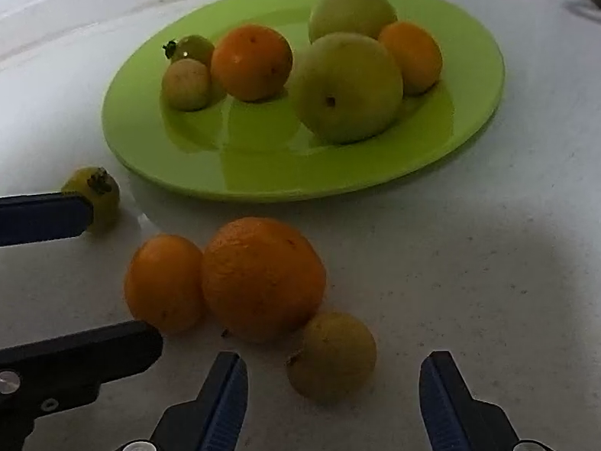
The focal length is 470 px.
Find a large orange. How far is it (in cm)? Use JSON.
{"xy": [264, 277], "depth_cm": 13.5}
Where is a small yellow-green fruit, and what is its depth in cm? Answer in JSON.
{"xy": [95, 184], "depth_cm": 18.4}
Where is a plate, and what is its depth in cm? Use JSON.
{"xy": [231, 150], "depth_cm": 21.4}
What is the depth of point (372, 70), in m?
0.180
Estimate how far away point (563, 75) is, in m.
0.247
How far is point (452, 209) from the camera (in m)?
0.188
